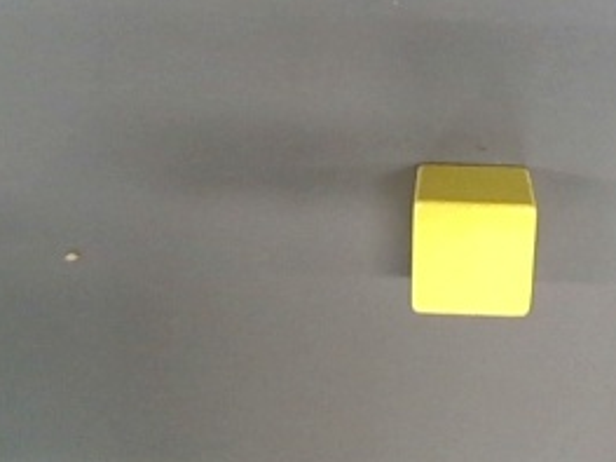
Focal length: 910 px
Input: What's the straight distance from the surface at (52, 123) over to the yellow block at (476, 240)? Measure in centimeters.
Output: approx 19.9cm
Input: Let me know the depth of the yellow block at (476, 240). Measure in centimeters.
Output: Estimated at 36.1cm.
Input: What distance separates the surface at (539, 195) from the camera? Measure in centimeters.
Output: 39.6cm.
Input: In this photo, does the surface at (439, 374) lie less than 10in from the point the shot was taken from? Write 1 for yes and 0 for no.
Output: 0
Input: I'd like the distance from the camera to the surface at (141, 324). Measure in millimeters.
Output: Maybe 456mm.
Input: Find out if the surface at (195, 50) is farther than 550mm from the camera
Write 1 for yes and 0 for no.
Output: 0
